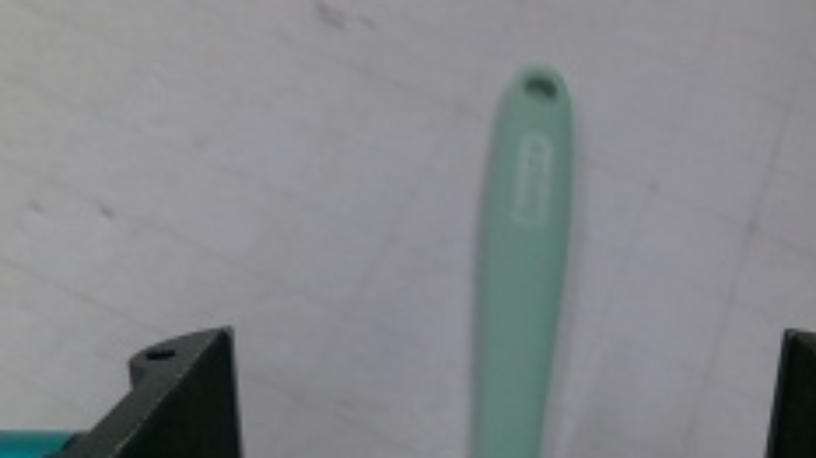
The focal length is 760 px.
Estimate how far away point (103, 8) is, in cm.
18.4
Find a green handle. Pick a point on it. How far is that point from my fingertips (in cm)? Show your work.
Where the fingertips would meet: at (495, 389), depth ≈ 11.4 cm
Green handle: at (527, 190), depth ≈ 17.1 cm
Forward = object depth − fingertip depth = 17.1 − 11.4 = 5.7 cm
Right of the fingertips ≈ 1.2 cm
Down from the fingertips ≈ -4.1 cm
Total distance = √(forward² + right² + down²) = √(5.7² + 1.2² + (-4.1)²) = 7.1 cm
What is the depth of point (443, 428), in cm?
14.7
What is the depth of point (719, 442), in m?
0.150
